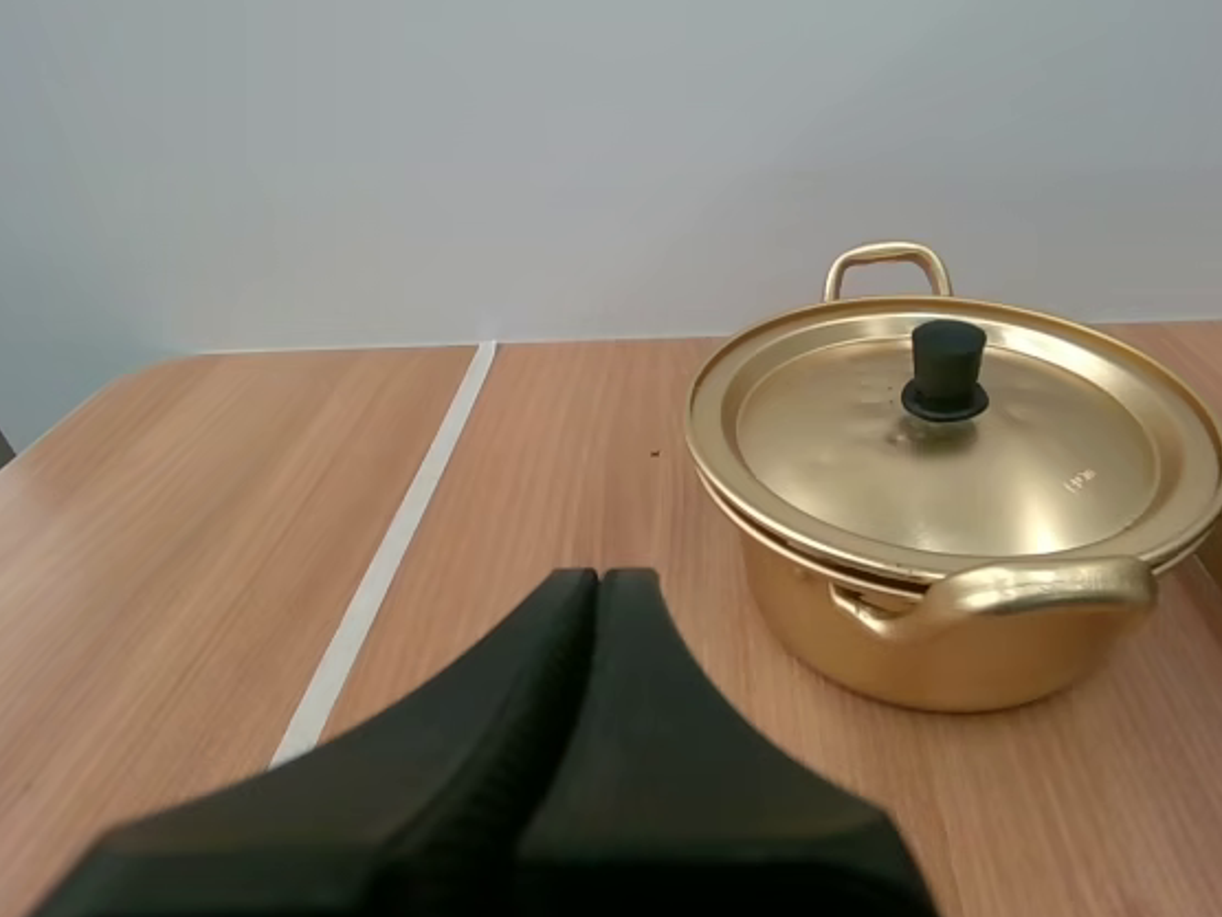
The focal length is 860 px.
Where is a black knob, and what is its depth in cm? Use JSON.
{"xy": [946, 348], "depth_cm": 26.3}
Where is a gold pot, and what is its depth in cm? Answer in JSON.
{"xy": [961, 495], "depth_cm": 24.5}
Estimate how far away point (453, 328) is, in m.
0.50
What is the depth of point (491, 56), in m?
0.42
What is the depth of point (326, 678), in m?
0.29
